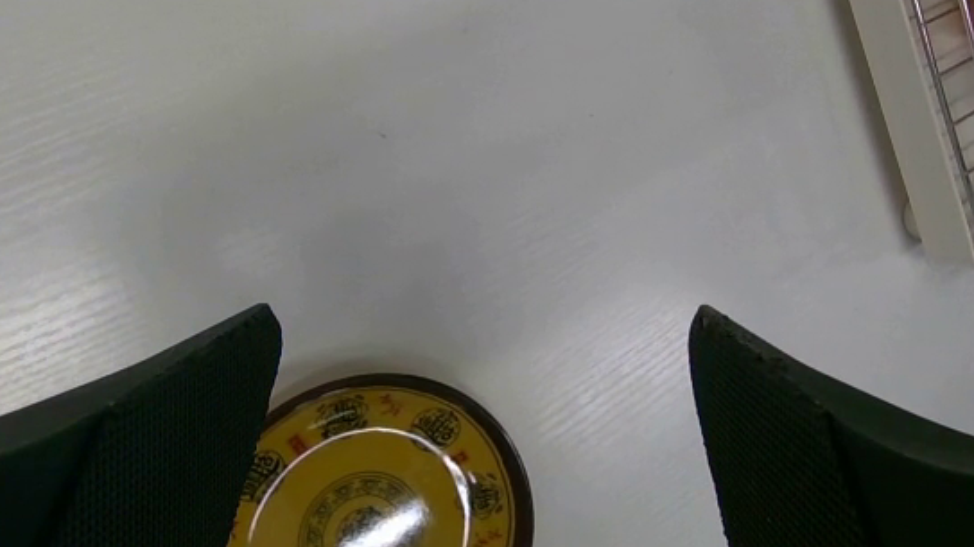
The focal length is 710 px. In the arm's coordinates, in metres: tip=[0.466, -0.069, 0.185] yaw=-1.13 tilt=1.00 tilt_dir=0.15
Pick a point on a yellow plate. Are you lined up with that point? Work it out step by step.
Yellow plate: at (373, 528)
Spot straight below the gripper: (335, 293)
Gap right in the image ~ 0.019 m
Gap up in the image ~ -0.103 m
Image right, in the arm's axes = (cos(yaw), sin(yaw)) = (cos(-1.13), sin(-1.13)) = (0.427, -0.904)
Image up, in the arm's axes = (-sin(yaw), cos(yaw)) = (0.904, 0.427)
Move = gap right * image right + gap up * image up = 0.019 * (0.427, -0.904) + (-0.103) * (0.904, 0.427) = (-0.085, -0.061) m
Goal = tip + move = (0.466, -0.069) + (-0.085, -0.061) = (0.381, -0.130) m
Distance to move = sqrt((-0.085)**2 + (-0.061)**2) = 0.105 m
Lined up (within 0.02 m)? 0.105 >= 0.02, so no
